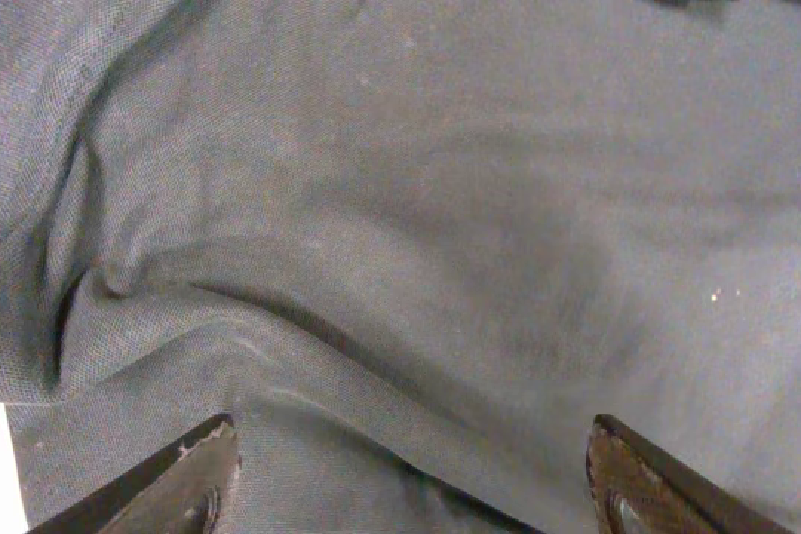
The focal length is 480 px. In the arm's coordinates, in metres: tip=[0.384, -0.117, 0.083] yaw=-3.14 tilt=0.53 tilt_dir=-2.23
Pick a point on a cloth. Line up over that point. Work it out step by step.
Cloth: at (432, 267)
Going straight down, the gripper lands at: (330, 344)
Error right in the picture ~ 0.041 m
Error up in the picture ~ 0.029 m
Picture right, in the arm's axes = (cos(yaw), sin(yaw)) = (cos(-3.14), sin(-3.14)) = (-1.000, -0.002)
Picture up, in the arm's axes = (-sin(yaw), cos(yaw)) = (0.002, -1.000)
Move = error right * picture right + error up * picture up = 0.041 * (-1.000, -0.002) + 0.029 * (0.002, -1.000) = (-0.041, -0.029) m
Target = tip + move = (0.384, -0.117) + (-0.041, -0.029) = (0.343, -0.146) m
Distance to move = sqrt((-0.041)**2 + (-0.029)**2) = 0.050 m
Lined up to begin with (within 0.02 m)? 0.050 >= 0.02, so no
